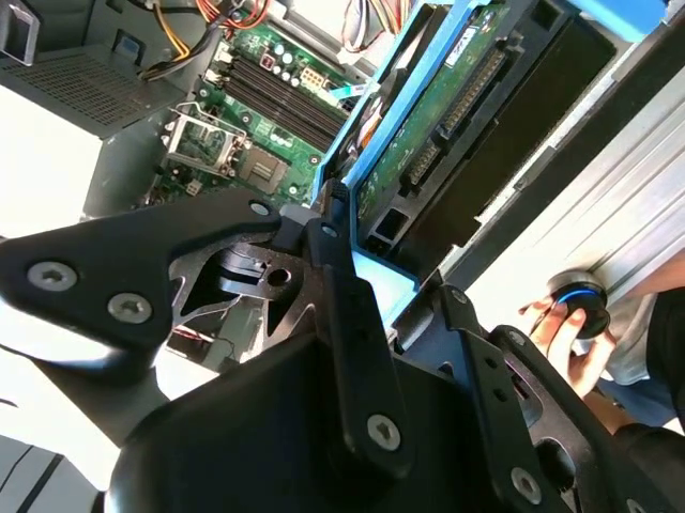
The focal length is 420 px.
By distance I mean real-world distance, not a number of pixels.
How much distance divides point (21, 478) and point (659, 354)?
58.75 inches

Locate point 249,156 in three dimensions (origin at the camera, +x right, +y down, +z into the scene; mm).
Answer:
(-90, -96, 415)

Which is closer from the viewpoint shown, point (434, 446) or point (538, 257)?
point (434, 446)

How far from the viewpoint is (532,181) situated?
0.253m

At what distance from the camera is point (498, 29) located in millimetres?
106

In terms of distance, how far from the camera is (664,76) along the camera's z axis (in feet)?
0.717

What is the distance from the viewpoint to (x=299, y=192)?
1.429 feet

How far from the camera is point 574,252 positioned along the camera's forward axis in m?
0.474

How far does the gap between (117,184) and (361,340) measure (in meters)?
0.330

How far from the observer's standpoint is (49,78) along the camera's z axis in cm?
29.0

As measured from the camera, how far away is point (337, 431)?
64mm

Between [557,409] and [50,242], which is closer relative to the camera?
[50,242]

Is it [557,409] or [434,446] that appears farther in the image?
[557,409]

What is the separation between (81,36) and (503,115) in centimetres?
40.8

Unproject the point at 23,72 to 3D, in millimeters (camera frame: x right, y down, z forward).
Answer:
(-211, -121, 278)

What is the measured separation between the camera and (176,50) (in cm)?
37.8

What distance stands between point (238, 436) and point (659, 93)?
0.481m
